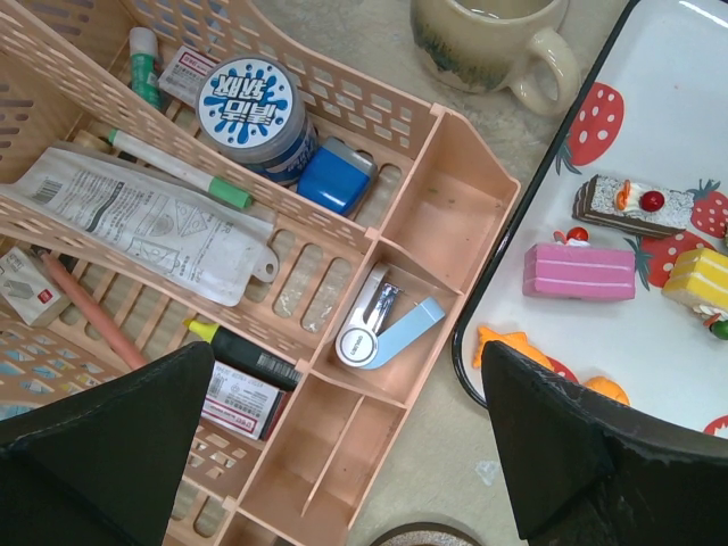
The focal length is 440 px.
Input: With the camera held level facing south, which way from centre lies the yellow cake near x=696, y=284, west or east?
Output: west
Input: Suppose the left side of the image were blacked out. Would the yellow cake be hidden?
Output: no
